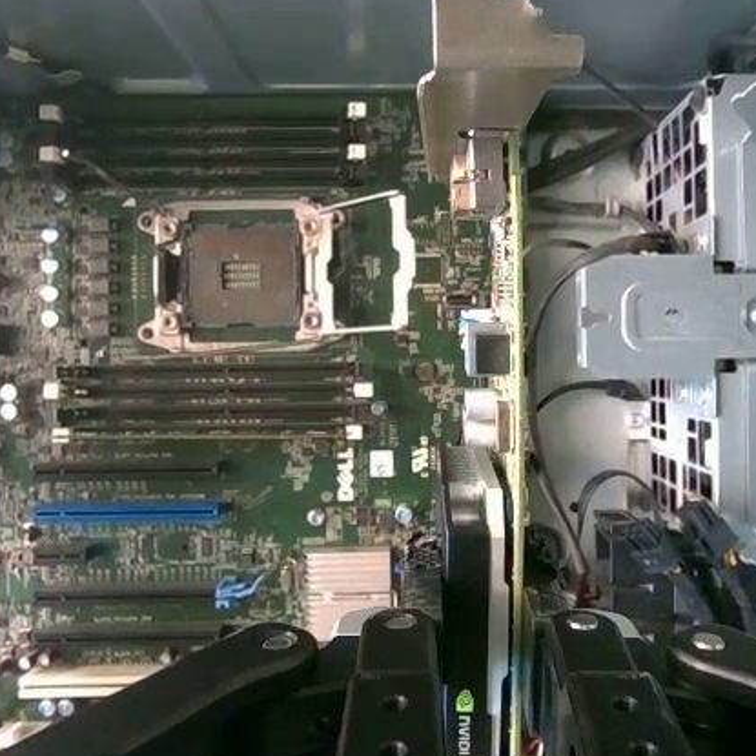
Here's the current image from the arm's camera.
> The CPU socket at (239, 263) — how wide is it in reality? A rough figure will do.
71 mm
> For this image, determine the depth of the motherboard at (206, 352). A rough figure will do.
354 mm
